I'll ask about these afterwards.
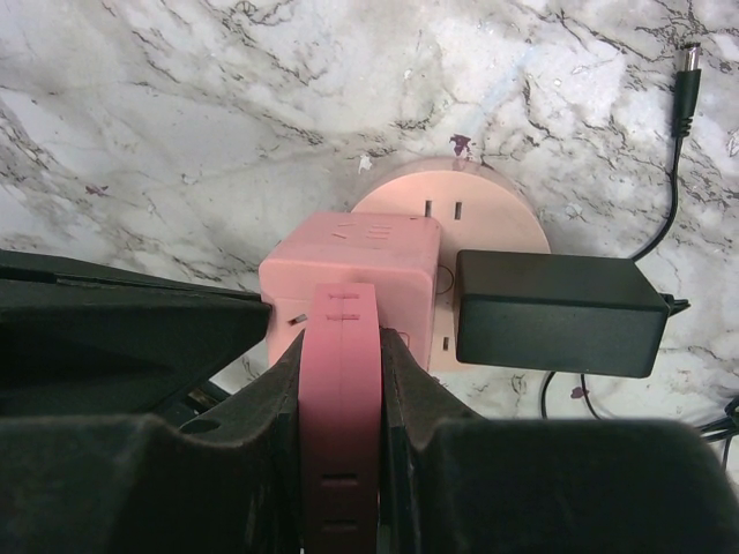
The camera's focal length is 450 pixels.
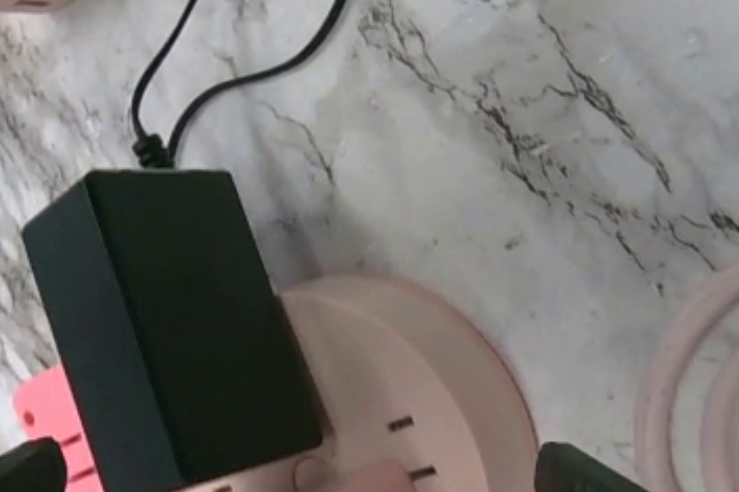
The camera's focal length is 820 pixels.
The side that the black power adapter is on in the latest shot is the left.
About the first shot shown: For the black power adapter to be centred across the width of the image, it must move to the left.
